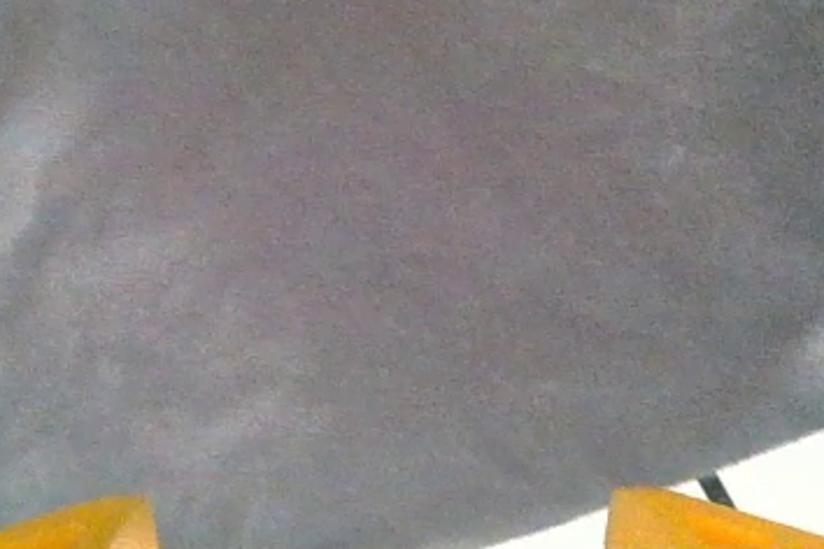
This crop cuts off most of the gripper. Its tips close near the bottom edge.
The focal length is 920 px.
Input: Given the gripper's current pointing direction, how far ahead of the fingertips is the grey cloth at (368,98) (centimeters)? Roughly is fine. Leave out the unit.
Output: 11
